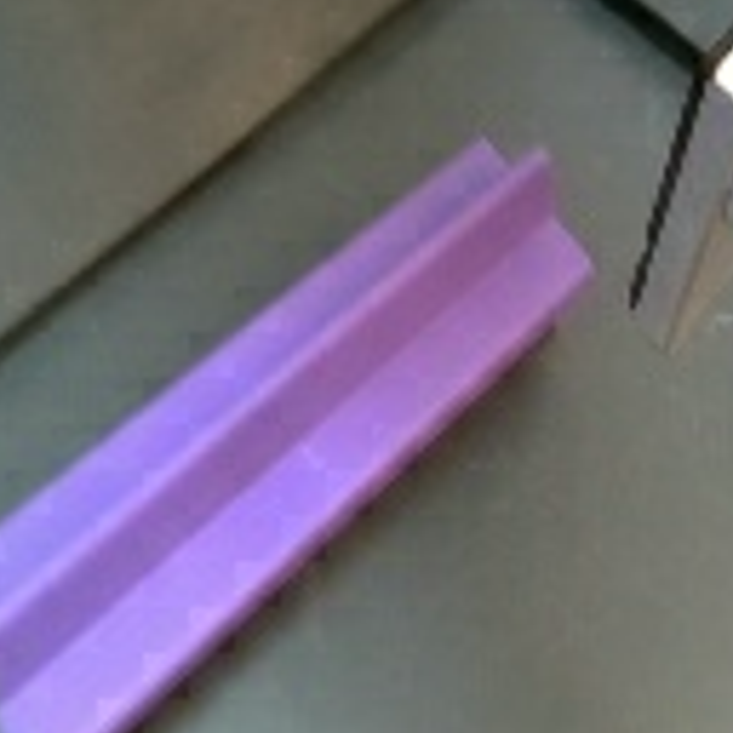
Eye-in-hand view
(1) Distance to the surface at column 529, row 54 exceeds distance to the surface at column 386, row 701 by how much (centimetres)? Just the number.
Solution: 8.3
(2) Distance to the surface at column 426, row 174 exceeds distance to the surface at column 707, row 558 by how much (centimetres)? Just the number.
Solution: 4.9
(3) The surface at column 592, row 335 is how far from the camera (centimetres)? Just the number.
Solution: 24.4
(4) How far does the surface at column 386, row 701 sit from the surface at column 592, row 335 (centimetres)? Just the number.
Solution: 9.3
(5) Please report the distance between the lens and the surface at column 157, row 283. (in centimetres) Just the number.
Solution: 25.1
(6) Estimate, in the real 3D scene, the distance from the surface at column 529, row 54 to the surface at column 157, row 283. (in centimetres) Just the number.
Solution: 13.2
